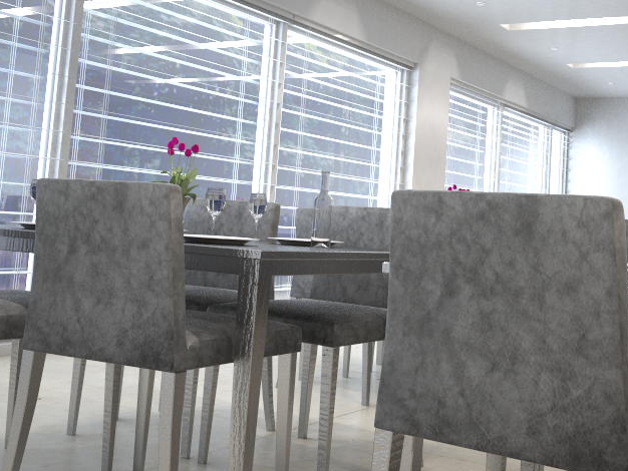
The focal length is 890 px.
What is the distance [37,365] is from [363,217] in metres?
1.13

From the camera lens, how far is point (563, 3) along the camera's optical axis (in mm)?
6539

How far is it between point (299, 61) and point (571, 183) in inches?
229

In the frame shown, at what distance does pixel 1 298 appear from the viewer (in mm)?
2313

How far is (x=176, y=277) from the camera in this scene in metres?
1.86

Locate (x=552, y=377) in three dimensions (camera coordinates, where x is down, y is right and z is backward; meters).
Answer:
(0.20, 0.33, -1.25)

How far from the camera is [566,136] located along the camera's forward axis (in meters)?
10.9

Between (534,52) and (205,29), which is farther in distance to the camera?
(534,52)

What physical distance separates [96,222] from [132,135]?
10.6 ft

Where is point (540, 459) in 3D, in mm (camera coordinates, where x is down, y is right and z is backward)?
(313, 318, -1261)

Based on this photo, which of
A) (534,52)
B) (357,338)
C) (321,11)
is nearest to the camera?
(357,338)

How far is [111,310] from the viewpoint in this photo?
193 cm

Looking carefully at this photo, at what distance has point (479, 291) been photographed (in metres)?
1.31

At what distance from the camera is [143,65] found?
5103mm

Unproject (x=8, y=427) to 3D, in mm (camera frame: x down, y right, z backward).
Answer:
(541, -867, -2700)

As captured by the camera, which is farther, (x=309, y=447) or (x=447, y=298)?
(x=309, y=447)

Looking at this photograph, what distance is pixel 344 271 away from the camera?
2.23 metres

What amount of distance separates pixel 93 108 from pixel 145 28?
23.8 inches

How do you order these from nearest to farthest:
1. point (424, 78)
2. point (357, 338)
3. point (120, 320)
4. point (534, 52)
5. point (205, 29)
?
point (120, 320) → point (357, 338) → point (205, 29) → point (424, 78) → point (534, 52)

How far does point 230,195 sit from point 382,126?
2.00 m

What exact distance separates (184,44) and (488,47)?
3953mm

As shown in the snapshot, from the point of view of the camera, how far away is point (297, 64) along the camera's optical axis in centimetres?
631

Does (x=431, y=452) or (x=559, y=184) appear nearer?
(x=431, y=452)
